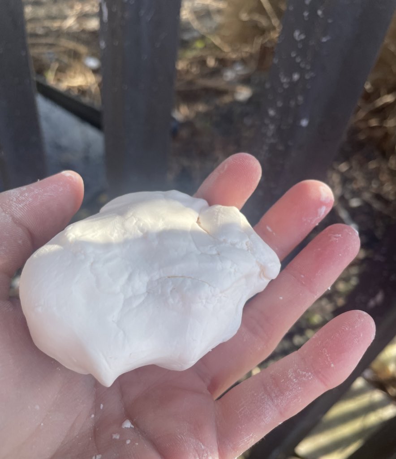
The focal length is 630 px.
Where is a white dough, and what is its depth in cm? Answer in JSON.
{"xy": [144, 284], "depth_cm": 25.0}
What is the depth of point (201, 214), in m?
0.28
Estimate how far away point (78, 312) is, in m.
0.24
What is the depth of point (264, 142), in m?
0.31
